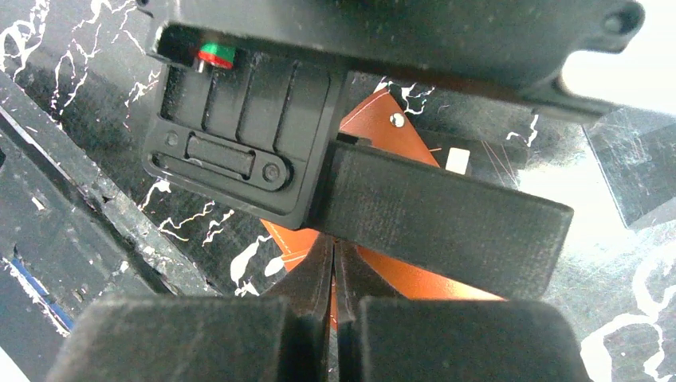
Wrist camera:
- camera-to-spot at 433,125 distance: 15.4 cm
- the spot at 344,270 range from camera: 9.7 cm
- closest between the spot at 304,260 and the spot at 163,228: The spot at 304,260
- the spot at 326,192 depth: 8.1 cm
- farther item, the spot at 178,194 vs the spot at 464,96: The spot at 178,194
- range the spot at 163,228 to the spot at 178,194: 2.3 cm
